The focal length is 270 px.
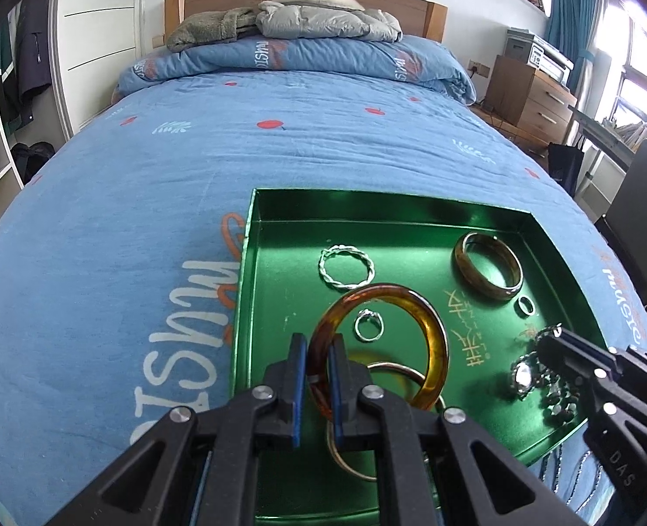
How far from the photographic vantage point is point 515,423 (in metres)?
0.123

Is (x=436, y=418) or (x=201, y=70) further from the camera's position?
(x=201, y=70)

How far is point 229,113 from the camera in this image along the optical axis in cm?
42.2

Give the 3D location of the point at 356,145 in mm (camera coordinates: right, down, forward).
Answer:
(47, -167, 355)

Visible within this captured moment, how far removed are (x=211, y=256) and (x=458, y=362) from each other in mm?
193

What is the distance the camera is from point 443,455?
0.055 meters

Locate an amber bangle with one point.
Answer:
[435,347]

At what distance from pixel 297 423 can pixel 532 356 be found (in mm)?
184

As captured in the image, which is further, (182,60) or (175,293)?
(182,60)

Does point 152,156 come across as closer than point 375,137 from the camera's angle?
Yes

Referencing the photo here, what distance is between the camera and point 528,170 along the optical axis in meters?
0.459

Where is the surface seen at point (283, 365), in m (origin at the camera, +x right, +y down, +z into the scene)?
(-0.015, 0.040, 0.098)

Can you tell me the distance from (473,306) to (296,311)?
13.6 centimetres

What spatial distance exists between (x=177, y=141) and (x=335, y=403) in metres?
0.412

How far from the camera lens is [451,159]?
38.4 centimetres

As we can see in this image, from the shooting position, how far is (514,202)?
1.070 feet

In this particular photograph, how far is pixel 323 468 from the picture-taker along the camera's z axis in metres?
0.107

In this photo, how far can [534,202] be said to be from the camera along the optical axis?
1.136 feet
